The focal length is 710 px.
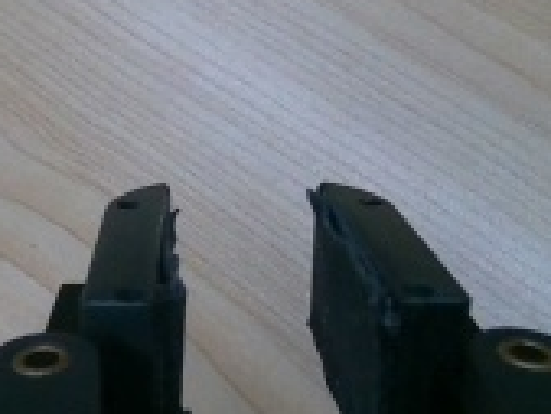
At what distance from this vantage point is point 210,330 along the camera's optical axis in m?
0.157

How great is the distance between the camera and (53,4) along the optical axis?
0.632 ft

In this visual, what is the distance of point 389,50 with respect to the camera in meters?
0.183

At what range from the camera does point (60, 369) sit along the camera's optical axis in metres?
0.068

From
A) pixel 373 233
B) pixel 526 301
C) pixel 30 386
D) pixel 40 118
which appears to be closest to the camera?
pixel 30 386

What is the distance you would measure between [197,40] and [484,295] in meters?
0.094

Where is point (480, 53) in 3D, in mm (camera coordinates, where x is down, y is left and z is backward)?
(-38, -50, -181)

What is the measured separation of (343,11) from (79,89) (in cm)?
7.2

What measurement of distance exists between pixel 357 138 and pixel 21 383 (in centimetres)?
12.2

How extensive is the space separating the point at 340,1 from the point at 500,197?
0.065 m

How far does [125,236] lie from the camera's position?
0.289ft

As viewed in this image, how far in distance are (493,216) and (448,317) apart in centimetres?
9.6

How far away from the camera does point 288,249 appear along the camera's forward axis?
0.535ft

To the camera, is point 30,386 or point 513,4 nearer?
point 30,386

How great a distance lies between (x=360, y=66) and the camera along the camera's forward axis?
181mm

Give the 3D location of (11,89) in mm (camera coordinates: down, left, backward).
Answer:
(-32, 71, -182)

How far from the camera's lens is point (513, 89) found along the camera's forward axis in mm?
177

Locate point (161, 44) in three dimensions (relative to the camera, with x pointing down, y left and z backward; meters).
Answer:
(-0.044, 0.031, -0.186)

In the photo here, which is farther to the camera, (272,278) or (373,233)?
(272,278)

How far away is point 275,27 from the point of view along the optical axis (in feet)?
0.613

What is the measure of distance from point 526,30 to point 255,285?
0.305ft

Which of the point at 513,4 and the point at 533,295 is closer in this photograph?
the point at 533,295

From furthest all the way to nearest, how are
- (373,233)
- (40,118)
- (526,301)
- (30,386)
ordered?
(40,118) > (526,301) > (373,233) > (30,386)
